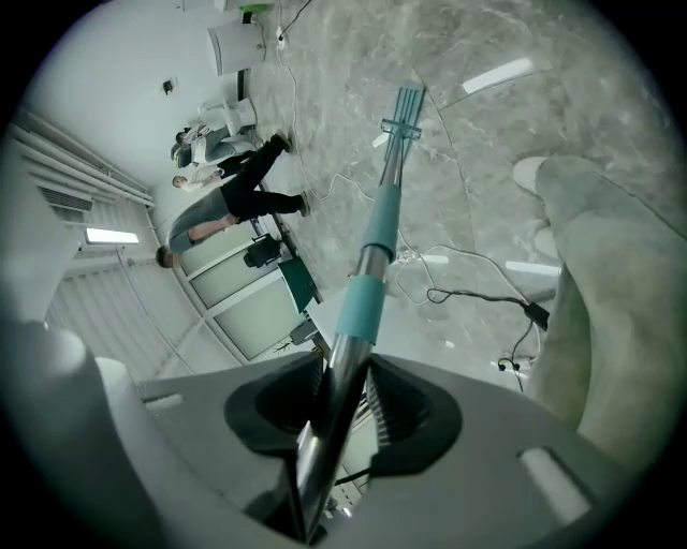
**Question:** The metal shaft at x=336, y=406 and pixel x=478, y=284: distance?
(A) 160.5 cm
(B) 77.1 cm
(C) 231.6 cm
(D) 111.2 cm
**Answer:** (B) 77.1 cm

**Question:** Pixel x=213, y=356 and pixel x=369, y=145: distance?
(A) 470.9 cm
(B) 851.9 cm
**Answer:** (A) 470.9 cm

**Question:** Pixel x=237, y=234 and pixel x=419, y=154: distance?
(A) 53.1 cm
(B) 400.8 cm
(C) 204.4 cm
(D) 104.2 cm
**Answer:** (B) 400.8 cm

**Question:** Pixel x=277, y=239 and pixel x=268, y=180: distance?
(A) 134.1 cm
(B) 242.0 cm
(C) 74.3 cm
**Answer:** (A) 134.1 cm

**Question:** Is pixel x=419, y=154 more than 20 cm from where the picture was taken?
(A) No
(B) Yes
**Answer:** (B) Yes

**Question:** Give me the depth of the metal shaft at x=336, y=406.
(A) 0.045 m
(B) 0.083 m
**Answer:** (B) 0.083 m

